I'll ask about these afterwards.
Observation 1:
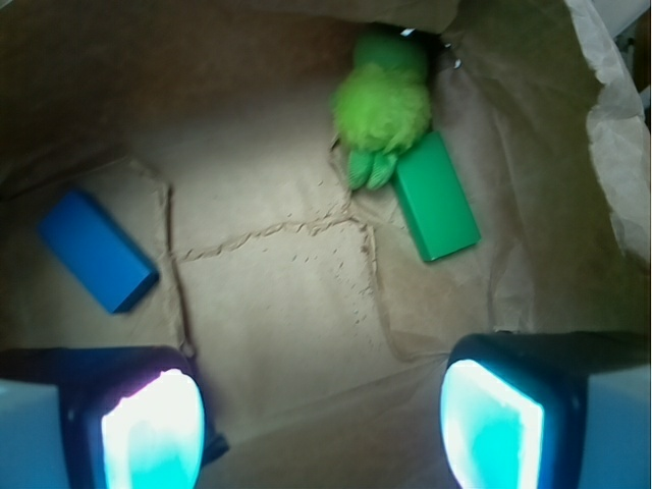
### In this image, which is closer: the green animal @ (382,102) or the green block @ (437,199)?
The green animal

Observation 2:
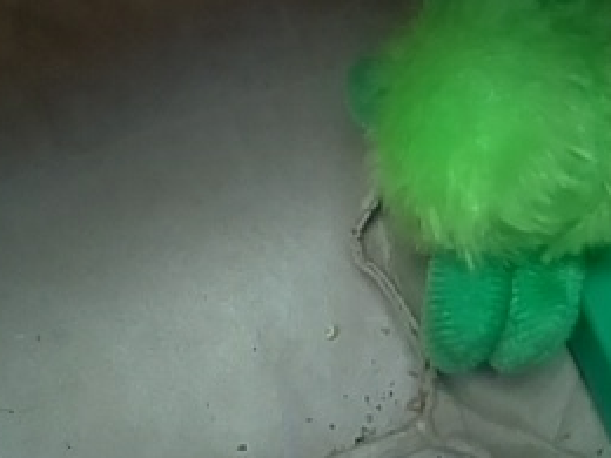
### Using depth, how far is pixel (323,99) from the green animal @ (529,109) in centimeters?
5.7 cm

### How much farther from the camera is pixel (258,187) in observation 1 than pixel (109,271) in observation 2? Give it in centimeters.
5.0 cm

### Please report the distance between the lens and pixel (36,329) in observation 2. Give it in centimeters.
13.6 cm

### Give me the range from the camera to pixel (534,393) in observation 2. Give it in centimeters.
13.1 cm

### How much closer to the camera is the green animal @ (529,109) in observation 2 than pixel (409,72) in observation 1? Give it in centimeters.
5.4 cm

